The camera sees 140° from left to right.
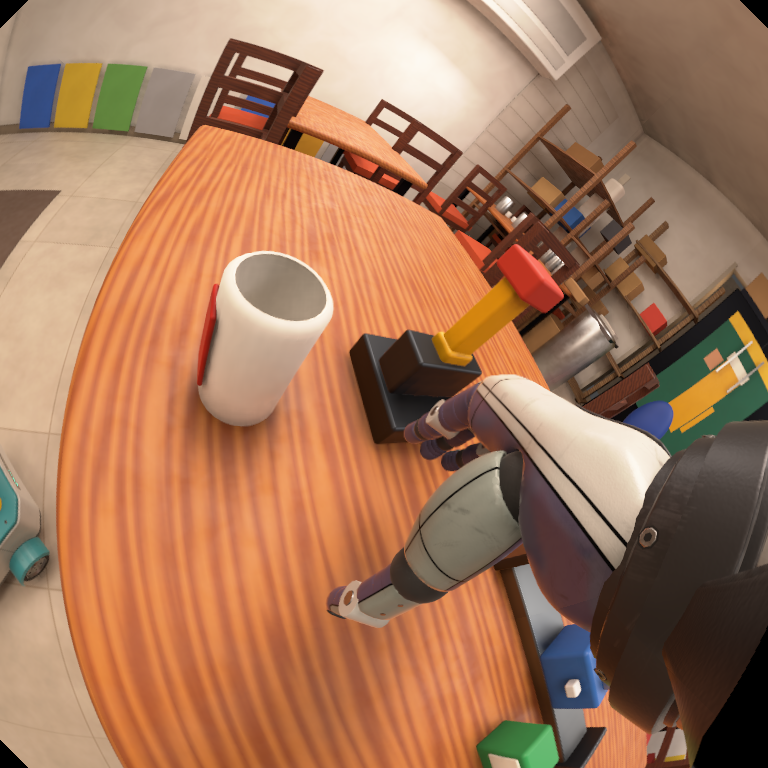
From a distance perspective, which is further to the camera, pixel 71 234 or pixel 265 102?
pixel 265 102

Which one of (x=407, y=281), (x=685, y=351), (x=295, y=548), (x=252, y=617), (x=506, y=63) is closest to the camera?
(x=252, y=617)

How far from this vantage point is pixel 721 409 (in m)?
1.647

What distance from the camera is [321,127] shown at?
94.5 centimetres

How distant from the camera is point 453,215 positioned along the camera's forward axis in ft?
7.519

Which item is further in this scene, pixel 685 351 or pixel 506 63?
pixel 685 351

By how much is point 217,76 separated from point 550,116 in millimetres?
3277

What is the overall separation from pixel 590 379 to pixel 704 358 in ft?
4.745

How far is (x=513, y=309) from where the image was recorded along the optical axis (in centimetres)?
23.6

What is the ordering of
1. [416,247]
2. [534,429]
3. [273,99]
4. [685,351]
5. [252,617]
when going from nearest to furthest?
[534,429] < [252,617] < [416,247] < [273,99] < [685,351]

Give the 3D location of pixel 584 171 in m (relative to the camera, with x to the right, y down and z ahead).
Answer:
(1.819, -1.928, 1.992)

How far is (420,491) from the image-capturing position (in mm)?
292

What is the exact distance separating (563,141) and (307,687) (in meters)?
4.277

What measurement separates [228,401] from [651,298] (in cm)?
401.8

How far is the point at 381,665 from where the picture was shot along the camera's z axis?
0.568 ft

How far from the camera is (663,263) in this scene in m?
2.283

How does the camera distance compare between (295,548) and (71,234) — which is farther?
(71,234)

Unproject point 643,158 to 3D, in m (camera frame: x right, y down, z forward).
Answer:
(3.347, -2.908, 2.313)

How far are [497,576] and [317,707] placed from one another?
0.744 ft

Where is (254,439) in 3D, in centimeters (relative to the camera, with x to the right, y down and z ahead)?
(-10.0, 4.3, 22.8)

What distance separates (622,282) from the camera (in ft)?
8.552

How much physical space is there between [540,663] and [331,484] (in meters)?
0.309

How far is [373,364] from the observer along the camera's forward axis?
300 millimetres
